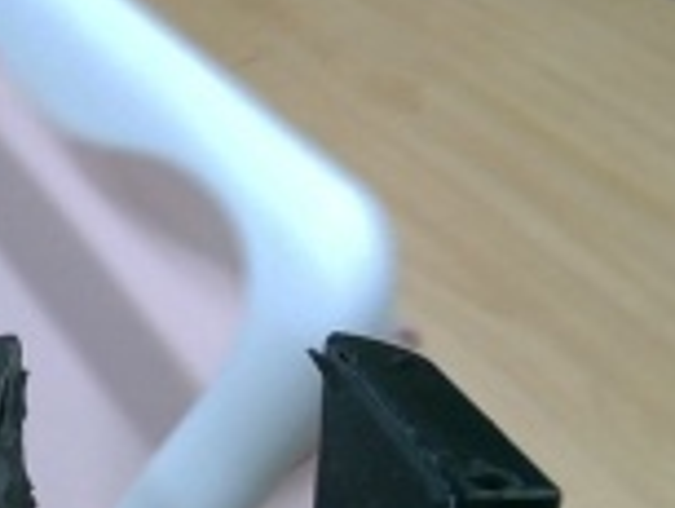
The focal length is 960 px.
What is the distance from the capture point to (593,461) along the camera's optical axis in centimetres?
37.0

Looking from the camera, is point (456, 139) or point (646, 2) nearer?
point (456, 139)

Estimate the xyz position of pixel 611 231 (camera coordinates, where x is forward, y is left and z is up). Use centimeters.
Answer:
(46.4, -11.4, 0.8)

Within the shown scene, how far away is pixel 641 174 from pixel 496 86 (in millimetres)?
92

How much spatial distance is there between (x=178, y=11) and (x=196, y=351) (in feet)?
1.367

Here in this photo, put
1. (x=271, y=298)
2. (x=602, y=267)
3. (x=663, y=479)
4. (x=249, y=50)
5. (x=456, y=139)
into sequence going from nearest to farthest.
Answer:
(x=271, y=298) → (x=663, y=479) → (x=602, y=267) → (x=456, y=139) → (x=249, y=50)

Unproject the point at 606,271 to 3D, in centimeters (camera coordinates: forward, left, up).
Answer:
(44.5, -10.9, -0.9)

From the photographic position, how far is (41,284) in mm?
236

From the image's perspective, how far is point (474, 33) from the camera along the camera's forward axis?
583 mm

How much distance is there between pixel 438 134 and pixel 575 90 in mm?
79

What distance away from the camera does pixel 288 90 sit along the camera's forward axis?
0.539 metres

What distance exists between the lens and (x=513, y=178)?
48.9 centimetres

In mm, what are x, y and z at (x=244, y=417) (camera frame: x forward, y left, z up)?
(161, 16, -27)

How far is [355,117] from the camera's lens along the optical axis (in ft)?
1.712

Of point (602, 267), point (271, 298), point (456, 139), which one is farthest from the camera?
point (456, 139)

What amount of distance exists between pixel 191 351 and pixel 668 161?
338mm

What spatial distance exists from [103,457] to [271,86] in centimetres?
36.5

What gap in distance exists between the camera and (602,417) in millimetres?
385

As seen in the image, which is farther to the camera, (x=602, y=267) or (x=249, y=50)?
(x=249, y=50)

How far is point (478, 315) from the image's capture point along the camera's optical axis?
1.382 ft

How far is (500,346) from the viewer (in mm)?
408

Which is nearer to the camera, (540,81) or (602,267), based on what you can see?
(602,267)

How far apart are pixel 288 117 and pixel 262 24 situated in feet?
0.316
